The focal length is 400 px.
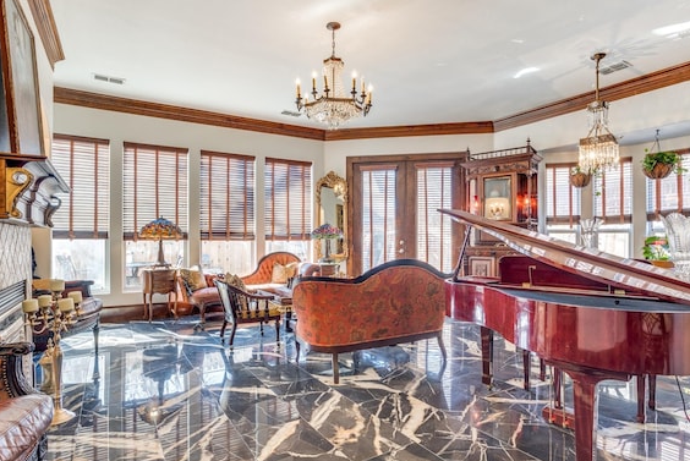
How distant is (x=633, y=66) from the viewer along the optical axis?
471cm

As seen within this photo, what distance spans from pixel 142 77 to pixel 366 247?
445 cm

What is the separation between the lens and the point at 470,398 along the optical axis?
2996 mm

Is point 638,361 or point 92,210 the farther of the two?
point 92,210

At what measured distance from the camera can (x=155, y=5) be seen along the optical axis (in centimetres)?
358

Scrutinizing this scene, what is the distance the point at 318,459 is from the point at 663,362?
1.72m

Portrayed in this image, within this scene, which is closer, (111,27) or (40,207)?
(40,207)

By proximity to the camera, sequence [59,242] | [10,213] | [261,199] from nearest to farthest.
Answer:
[10,213] → [59,242] → [261,199]

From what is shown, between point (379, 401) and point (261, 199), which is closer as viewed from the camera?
point (379, 401)

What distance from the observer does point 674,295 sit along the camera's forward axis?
6.12 ft

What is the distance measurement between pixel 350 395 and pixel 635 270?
209cm

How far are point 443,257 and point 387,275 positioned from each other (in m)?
4.02

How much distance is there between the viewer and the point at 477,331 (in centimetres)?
523

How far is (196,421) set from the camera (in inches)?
104

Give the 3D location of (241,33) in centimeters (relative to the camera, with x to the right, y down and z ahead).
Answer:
(-103, -196, 405)

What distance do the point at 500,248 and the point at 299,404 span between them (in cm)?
444

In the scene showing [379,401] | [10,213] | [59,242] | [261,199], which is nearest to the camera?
[10,213]

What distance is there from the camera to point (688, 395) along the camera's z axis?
3.03m

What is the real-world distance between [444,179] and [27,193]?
6177 millimetres

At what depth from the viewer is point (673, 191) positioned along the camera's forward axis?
18.6 ft

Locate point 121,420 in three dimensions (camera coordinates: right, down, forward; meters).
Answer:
(-1.51, 1.28, 2.67)

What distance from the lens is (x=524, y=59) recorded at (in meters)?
4.58

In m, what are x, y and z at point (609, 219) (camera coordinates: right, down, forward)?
(4.21, -0.17, 6.29)
